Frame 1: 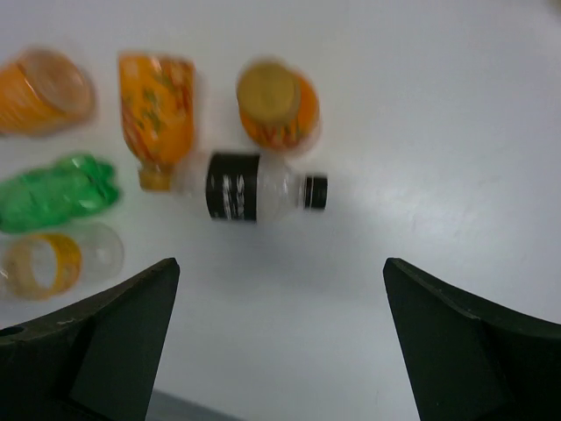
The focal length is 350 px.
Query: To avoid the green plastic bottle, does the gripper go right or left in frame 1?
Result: right
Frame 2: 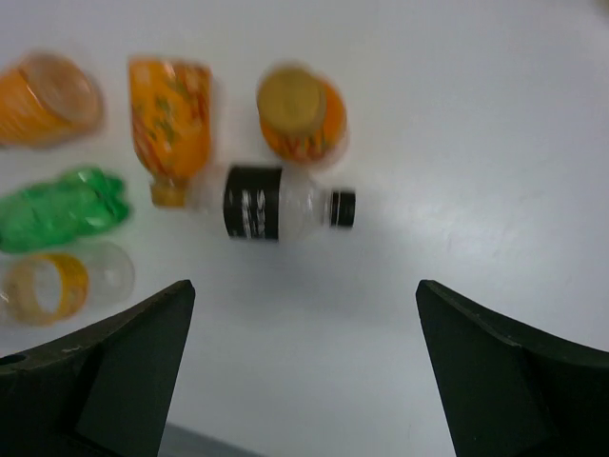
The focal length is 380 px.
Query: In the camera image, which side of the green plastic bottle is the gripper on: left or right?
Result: right
